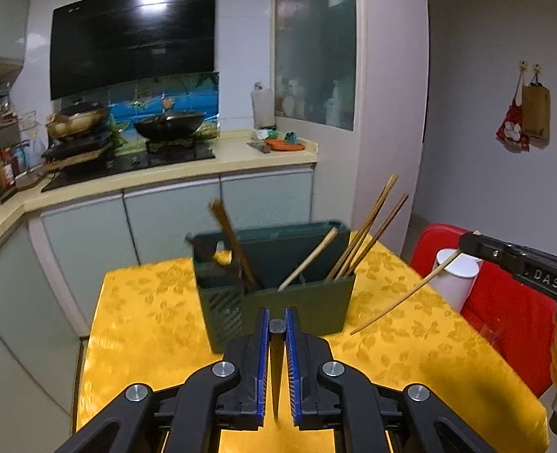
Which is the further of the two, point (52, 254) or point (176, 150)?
point (176, 150)

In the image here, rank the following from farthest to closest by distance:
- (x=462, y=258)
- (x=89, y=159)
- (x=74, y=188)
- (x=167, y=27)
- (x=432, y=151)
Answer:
(x=432, y=151), (x=167, y=27), (x=89, y=159), (x=74, y=188), (x=462, y=258)

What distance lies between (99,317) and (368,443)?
0.52 m

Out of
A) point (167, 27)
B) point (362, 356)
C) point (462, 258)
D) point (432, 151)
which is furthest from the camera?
point (432, 151)

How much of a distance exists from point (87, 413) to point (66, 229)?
0.83 meters

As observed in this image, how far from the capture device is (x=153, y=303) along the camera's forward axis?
1.496ft

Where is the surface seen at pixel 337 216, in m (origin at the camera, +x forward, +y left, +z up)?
(1.028, -0.221, 0.039)

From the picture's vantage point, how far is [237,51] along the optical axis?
50.20 inches

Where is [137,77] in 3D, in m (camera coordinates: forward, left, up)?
(1.047, 0.656, 0.723)

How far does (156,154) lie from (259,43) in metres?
0.84

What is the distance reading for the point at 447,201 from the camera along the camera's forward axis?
6.431ft

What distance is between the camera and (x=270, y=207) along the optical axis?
1120 mm

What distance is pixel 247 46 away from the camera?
1282 millimetres

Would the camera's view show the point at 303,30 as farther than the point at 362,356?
Yes

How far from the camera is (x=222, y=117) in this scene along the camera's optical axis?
1.42 meters

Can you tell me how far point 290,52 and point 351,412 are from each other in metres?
1.43

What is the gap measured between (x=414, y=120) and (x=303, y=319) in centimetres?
85.0

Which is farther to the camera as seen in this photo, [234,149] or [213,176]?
[234,149]

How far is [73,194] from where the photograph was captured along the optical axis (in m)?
0.78

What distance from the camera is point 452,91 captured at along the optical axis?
165.6 centimetres

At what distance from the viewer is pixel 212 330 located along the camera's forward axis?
34.2 centimetres

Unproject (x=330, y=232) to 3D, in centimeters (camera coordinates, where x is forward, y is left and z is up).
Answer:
(34.3, -6.5, -0.7)

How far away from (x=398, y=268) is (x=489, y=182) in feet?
5.42
